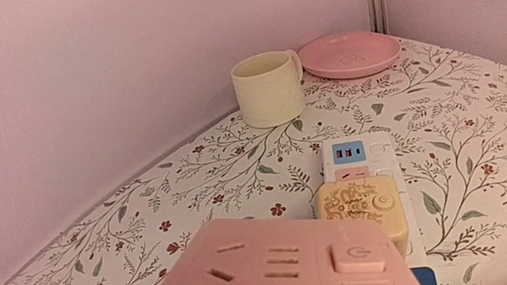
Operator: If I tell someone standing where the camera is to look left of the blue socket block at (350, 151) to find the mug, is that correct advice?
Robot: Yes.
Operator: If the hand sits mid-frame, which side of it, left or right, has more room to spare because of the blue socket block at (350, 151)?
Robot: Left.
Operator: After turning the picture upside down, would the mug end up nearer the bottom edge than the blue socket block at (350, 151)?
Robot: Yes.
